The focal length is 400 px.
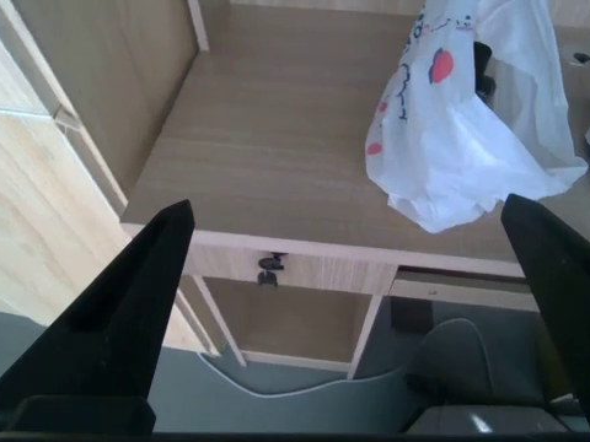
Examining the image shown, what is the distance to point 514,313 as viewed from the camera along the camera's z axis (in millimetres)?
1130

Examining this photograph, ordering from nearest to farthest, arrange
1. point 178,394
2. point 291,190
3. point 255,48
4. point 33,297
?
point 291,190 < point 255,48 < point 33,297 < point 178,394

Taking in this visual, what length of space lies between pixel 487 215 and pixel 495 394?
766 millimetres

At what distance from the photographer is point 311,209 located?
46.7 cm

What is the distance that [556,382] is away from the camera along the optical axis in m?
0.961

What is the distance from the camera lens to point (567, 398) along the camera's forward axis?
93.3 centimetres

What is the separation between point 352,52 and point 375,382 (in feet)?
2.622

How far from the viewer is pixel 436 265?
1.466ft

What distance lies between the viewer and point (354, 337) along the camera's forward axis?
933 millimetres

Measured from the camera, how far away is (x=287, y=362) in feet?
3.445

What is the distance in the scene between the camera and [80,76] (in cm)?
41.4

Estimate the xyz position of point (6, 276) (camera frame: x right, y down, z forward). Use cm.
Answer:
(-57.3, 11.2, 81.9)

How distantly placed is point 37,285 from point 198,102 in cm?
54.5

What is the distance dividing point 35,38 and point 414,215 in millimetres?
382

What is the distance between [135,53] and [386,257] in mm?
385

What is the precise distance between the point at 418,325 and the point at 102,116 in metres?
0.947

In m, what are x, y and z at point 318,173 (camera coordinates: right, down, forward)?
(0.030, -0.057, 0.498)

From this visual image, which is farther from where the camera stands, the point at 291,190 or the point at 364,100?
the point at 364,100

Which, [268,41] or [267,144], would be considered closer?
[267,144]

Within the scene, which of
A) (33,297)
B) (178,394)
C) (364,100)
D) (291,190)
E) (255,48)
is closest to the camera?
(291,190)

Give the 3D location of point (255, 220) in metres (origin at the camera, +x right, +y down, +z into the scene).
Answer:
(-0.044, 0.000, 0.458)

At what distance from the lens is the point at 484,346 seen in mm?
1078

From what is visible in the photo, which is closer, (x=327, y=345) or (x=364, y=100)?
(x=364, y=100)
